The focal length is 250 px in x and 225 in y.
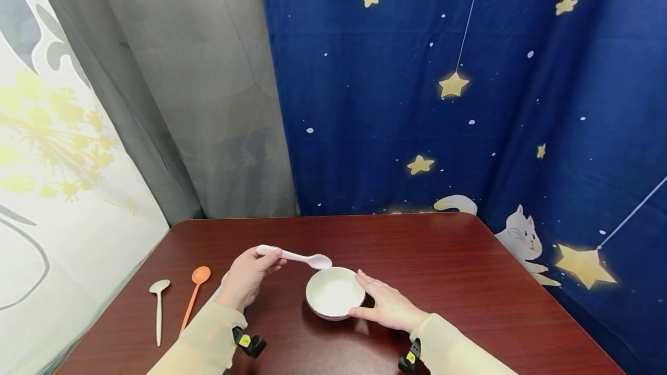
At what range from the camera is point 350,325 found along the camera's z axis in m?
0.50

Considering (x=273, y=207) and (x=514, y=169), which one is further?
(x=273, y=207)

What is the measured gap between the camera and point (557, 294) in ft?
1.84

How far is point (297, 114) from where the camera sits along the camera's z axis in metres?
0.62

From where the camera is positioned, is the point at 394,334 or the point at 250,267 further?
the point at 394,334

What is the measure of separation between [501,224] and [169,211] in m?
1.02

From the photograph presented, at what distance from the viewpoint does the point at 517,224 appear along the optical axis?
0.67m

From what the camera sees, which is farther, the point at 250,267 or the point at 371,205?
the point at 371,205

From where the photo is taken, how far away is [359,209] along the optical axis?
2.698 ft

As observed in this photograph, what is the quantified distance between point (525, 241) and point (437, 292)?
0.953ft

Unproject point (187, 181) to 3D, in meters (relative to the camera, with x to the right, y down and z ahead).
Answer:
(-0.485, -0.019, 0.785)

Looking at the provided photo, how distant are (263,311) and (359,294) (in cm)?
20.5

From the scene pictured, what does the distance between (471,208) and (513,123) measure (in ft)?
1.06

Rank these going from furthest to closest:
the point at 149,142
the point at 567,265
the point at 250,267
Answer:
the point at 149,142 → the point at 567,265 → the point at 250,267

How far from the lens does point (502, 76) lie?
59.1 cm

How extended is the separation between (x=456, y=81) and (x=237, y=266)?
2.150 ft

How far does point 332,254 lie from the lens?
665 mm

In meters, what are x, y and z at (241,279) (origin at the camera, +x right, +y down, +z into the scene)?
(-0.162, 0.170, 0.408)

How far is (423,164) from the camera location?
0.72 metres

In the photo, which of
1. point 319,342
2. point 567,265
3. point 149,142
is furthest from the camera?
point 149,142

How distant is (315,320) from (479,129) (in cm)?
66.7

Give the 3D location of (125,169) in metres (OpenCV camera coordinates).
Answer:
(-0.530, -0.047, 0.608)

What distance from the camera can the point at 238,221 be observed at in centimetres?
80.7
